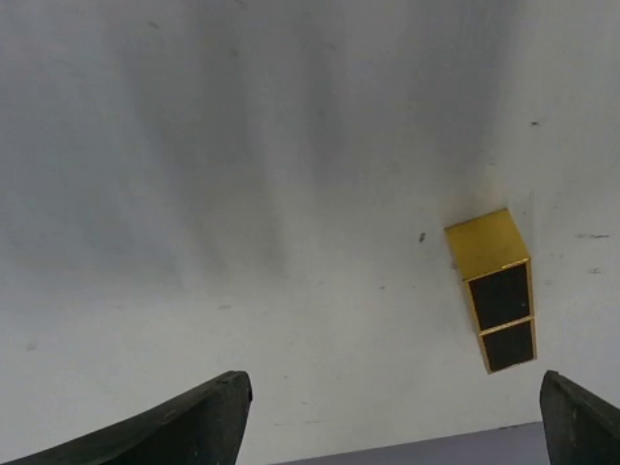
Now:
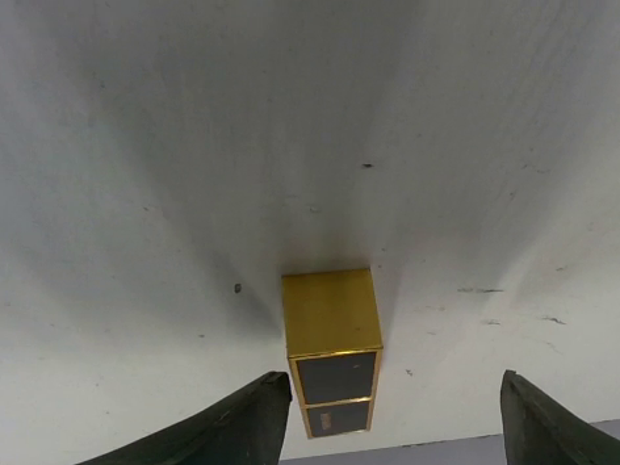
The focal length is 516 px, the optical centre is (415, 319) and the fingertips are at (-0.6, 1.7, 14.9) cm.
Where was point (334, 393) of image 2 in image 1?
[501, 315]
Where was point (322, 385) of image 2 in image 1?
[491, 307]
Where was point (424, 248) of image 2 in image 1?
[558, 195]
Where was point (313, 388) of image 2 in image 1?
[485, 311]
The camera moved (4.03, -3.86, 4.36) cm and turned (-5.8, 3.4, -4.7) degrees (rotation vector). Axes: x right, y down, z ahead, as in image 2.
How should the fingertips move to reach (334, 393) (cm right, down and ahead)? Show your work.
In image 1: (501, 315)
Lens distortion: small
Corrected for the turn = (501, 315) rotated by (5.8, -3.4, 4.7) degrees = (472, 269)
Shift in x = 472 - 334 = 138 px
Pixels from centre = 472 - 415 = 57 px
Depth = (focal length · move right - pixels from centre · move ahead) / shift = (516 · 4.03 - 57 · 4.36) / 138 = (2079.48 - 248.52) / 138 = 1830.96 / 138 = 13.3 cm
Right of the camera = (x - centre x) · depth / focal length = (334 - 415) · 13.3 / 516 = -2.1 cm
Down from the camera = (y - centre y) · depth / focal length = (393 - 319) · 13.3 / 516 = 1.9 cm
Offset = (right, down, depth) - fingertips = (-2.1, 1.9, 13.3) - (-0.6, 1.7, 14.9) = (-1.5, 0.2, -1.6) cm
Between the fingers? maybe
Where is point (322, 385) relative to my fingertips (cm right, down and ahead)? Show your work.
In image 1: (491, 307)
Lens distortion: small
Corrected for the turn = (491, 307) rotated by (5.8, -3.4, 4.7) degrees = (463, 260)
Shift in x = 463 - 322 = 141 px
Pixels from centre = 463 - 415 = 48 px
Depth = (focal length · move right - pixels from centre · move ahead) / shift = (516 · 4.03 - 48 · 4.36) / 141 = (2079.48 - 209.28) / 141 = 1870.2 / 141 = 13.3 cm
Right of the camera = (x - centre x) · depth / focal length = (322 - 415) · 13.3 / 516 = -2.4 cm
Down from the camera = (y - centre y) · depth / focal length = (385 - 319) · 13.3 / 516 = 1.7 cm
Offset = (right, down, depth) - fingertips = (-2.4, 1.7, 13.3) - (-0.6, 1.7, 14.9) = (-1.8, 0.0, -1.6) cm
Between the fingers? maybe
